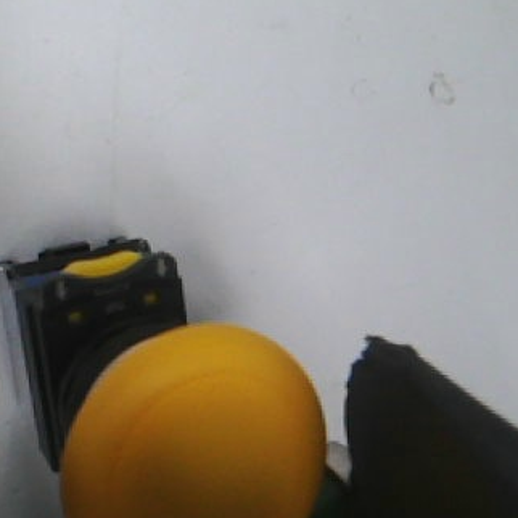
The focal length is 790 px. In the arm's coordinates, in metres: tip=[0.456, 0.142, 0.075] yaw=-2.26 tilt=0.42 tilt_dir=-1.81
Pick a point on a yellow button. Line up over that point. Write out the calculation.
Yellow button: at (193, 460)
Where the gripper would land: (172, 444)
Offset right in the image ≈ -0.003 m
Offset up in the image ≈ 0.003 m
Image right, in the arm's axes = (cos(yaw), sin(yaw)) = (cos(-2.26), sin(-2.26)) = (-0.636, -0.772)
Image up, in the arm's axes = (-sin(yaw), cos(yaw)) = (0.772, -0.636)
Move = offset right * image right + offset up * image up = -0.003 * (-0.636, -0.772) + 0.003 * (0.772, -0.636) = (0.004, 0.000) m
New position = tip + move = (0.456, 0.142) + (0.004, 0.000) = (0.460, 0.142) m
Length of the move = sqrt(0.004^2 + 0.000^2) = 0.004 m
Lined up before moving (within 0.02 m)? 0.004 < 0.02, so yes
